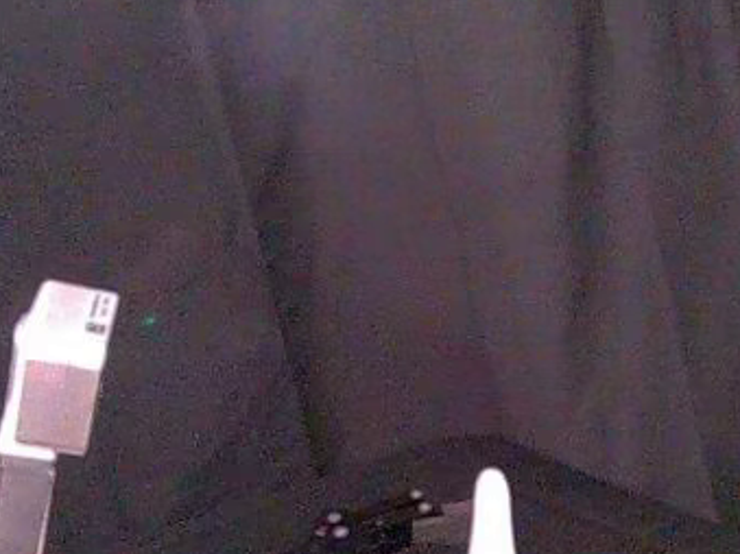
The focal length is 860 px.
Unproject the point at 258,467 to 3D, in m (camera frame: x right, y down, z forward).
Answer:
(-0.103, 0.179, 0.805)

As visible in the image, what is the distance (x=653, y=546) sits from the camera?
565 millimetres

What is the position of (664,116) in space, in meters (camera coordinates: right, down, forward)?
(0.282, -0.154, 0.813)

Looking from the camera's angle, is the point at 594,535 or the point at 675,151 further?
the point at 675,151

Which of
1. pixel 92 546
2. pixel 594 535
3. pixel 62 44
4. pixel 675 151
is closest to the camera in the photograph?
pixel 594 535

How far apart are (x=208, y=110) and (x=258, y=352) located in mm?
218

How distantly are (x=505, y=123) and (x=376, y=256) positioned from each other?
176 millimetres

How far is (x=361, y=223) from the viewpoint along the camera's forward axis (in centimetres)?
80.9

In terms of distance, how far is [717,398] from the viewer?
84.0 centimetres

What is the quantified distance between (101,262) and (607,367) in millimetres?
493

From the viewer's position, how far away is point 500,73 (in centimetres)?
81.0

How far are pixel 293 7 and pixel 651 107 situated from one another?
346 mm

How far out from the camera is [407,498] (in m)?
0.398

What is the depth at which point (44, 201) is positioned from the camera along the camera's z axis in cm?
71.9

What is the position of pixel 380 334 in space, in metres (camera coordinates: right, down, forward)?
(0.011, 0.056, 0.832)

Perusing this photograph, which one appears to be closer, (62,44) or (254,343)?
(62,44)

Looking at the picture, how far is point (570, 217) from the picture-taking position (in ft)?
2.742

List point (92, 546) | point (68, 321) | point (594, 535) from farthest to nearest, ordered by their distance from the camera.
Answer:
point (92, 546)
point (594, 535)
point (68, 321)

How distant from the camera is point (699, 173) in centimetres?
81.4

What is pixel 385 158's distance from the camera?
0.806m

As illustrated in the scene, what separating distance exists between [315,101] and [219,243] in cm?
15.2

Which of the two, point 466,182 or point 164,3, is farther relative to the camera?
point 466,182

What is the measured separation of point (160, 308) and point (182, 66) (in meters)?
0.205
